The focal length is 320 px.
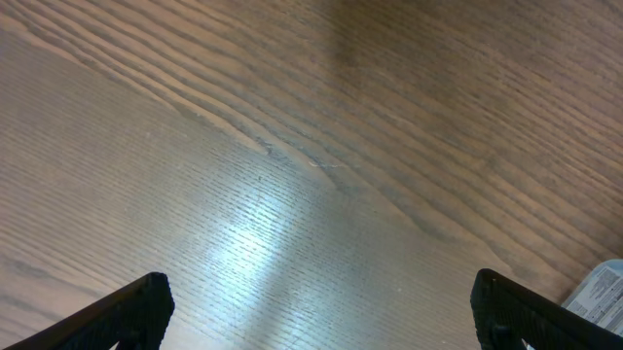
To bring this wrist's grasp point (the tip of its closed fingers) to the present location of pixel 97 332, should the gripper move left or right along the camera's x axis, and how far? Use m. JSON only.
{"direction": "left", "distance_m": 0.044}

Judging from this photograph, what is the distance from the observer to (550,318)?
0.211 feet

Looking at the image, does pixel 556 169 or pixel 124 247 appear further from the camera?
pixel 124 247

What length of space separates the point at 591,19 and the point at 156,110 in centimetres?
32.0

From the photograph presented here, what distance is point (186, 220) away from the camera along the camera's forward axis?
266 mm

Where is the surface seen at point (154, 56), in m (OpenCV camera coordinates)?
(-0.122, -0.090, 0.239)

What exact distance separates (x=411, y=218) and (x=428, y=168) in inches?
1.66

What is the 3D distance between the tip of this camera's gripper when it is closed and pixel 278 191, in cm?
16.4

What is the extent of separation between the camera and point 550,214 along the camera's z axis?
246 mm

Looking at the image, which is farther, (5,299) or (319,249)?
(5,299)

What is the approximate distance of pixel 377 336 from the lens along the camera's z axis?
279 millimetres

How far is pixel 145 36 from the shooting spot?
236 mm

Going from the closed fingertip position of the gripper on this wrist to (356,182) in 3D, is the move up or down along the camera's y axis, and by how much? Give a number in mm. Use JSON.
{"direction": "up", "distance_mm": 28}

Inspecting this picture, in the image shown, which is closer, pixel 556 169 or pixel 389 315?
pixel 556 169

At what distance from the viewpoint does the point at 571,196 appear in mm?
241

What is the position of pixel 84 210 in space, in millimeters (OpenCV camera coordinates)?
(-199, 30, 270)

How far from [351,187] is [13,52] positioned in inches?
11.22

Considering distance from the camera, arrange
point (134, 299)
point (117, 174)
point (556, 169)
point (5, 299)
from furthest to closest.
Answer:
1. point (5, 299)
2. point (117, 174)
3. point (556, 169)
4. point (134, 299)

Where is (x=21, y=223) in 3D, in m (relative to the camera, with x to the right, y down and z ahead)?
(-0.259, 0.042, 0.277)

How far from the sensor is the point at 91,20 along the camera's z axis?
9.29 inches

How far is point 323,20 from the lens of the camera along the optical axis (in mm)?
226

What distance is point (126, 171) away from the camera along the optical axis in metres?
0.260

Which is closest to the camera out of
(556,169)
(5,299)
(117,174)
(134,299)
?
(134,299)

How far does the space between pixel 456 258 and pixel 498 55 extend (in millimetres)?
158

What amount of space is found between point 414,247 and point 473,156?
86mm

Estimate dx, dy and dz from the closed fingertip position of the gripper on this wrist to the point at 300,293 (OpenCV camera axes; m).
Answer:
(-0.012, 0.069, 0.179)

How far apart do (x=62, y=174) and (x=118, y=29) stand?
130mm
